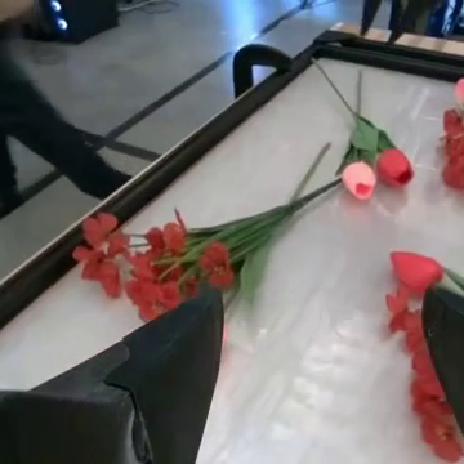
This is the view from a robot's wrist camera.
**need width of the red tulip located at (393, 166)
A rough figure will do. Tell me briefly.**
4 cm, roughly.

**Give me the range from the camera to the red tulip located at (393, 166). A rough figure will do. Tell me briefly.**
Looks like 44 cm.

